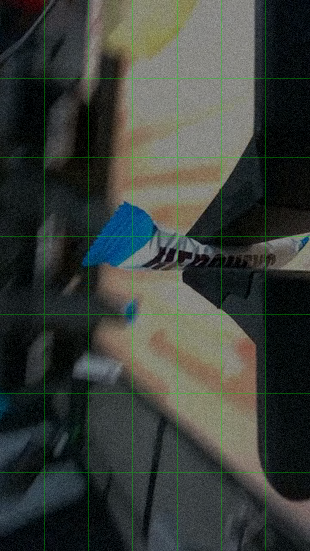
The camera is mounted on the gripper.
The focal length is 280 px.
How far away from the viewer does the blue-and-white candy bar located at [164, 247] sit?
Along the camera's viewing axis, the blue-and-white candy bar located at [164, 247] is 8.6 cm out.
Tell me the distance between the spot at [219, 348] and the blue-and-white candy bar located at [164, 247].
The actual distance between the spot at [219, 348] and the blue-and-white candy bar located at [164, 247] is close to 24.7 cm.
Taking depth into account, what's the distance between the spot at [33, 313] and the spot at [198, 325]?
Measured in 3D, the distance from the spot at [33, 313] to the spot at [198, 325] is 22.6 cm.
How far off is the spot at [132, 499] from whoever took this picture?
As far as I can tell, the spot at [132, 499] is 201.5 cm from the camera.
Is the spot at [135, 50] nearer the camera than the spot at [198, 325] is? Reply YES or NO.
NO
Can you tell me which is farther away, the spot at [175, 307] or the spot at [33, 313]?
Looking at the spot at [175, 307] and the spot at [33, 313], the one further back is the spot at [175, 307].
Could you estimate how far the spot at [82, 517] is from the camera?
The spot at [82, 517] sits 211.8 cm from the camera.
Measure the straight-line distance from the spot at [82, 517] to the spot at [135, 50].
The distance from the spot at [82, 517] to the spot at [135, 50] is 281.4 cm.
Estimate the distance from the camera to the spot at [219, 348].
From the viewpoint of this photo, the spot at [219, 348] is 30.7 cm away.
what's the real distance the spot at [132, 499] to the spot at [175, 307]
The 3D distance between the spot at [132, 499] and the spot at [175, 307] comes to 228.6 cm.
